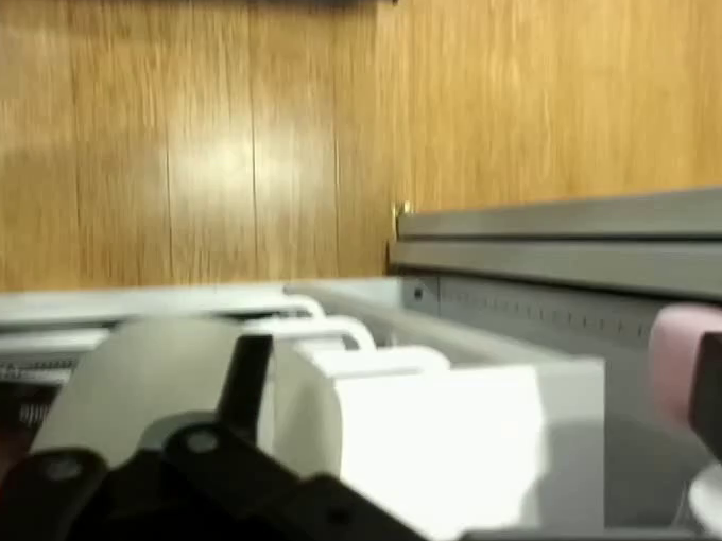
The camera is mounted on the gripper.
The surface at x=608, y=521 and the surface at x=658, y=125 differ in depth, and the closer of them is the surface at x=608, y=521.
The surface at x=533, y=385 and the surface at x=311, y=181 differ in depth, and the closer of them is the surface at x=533, y=385.
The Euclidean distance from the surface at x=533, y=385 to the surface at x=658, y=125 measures 46.5 inches.
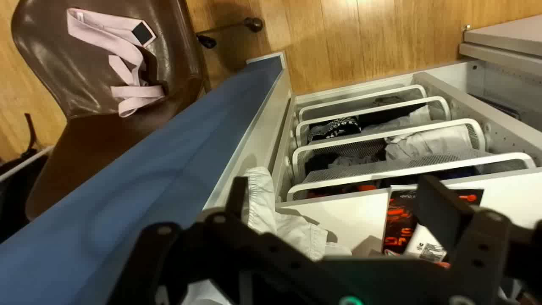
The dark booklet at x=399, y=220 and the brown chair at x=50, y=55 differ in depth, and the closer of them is the dark booklet.
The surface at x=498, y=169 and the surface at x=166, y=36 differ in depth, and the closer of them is the surface at x=498, y=169.
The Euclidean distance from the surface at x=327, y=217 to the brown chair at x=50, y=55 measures 41.2 inches.
